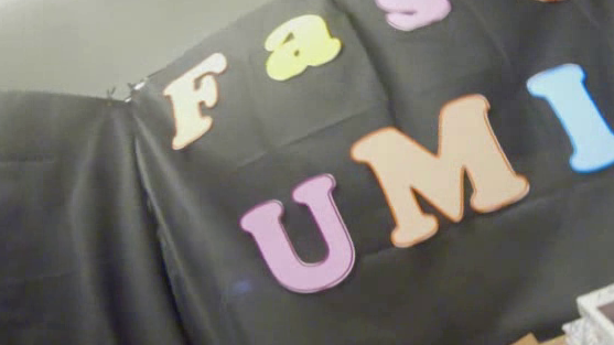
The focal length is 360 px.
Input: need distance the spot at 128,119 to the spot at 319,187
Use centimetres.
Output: about 90 centimetres
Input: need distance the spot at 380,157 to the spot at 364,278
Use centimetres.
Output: about 37 centimetres
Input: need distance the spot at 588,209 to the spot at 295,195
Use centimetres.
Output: about 77 centimetres
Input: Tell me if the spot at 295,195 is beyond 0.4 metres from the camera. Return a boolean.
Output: true
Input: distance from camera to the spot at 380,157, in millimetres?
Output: about 923 millimetres
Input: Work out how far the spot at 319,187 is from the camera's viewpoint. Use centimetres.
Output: about 99 centimetres
